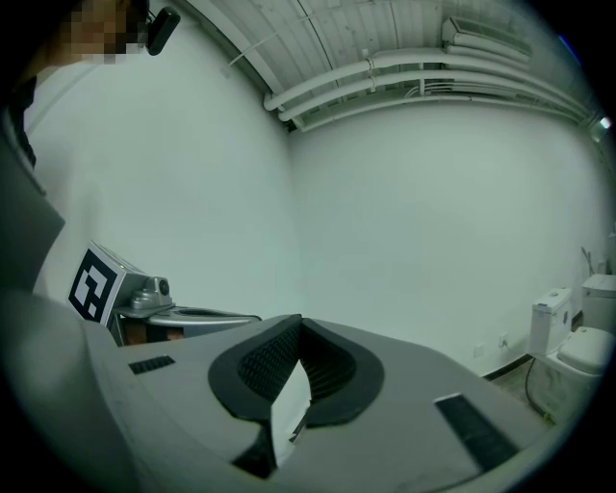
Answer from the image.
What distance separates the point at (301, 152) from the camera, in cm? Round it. 125 centimetres
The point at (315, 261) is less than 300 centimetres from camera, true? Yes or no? Yes
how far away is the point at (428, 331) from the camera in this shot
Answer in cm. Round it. 68 centimetres
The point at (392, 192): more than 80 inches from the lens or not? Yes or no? No
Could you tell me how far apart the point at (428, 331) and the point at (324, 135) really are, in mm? 1786 millimetres
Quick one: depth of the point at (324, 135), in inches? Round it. 47 inches
